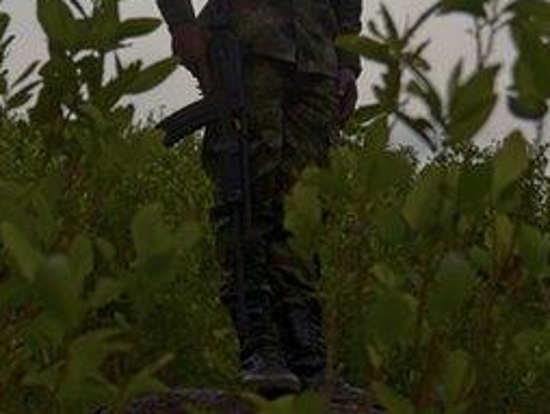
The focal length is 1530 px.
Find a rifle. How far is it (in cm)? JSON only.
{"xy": [224, 115], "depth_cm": 385.9}
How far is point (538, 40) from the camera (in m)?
1.966
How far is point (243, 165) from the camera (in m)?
3.829
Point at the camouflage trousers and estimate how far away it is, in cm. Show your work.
Position in the image: (271, 178)
Endpoints: (278, 61), (289, 365)
Size in pixels = sqrt((289 - 278)^2 + (365 - 61)^2) = 304 px
Actual size: about 77.1 cm
Distance = focal length * actual size / size in pixels = 1530 * 77.1 / 304 = 388.0 cm
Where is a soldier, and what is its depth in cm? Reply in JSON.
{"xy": [271, 31], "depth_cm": 397.1}
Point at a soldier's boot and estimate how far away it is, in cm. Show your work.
Position in the image: (312, 354)
Endpoints: (284, 308), (343, 402)
Size in pixels = sqrt((343 - 284)^2 + (402 - 308)^2) = 111 px
Actual size: about 27.4 cm
Distance = focal length * actual size / size in pixels = 1530 * 27.4 / 111 = 377.7 cm
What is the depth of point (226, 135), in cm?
386.3
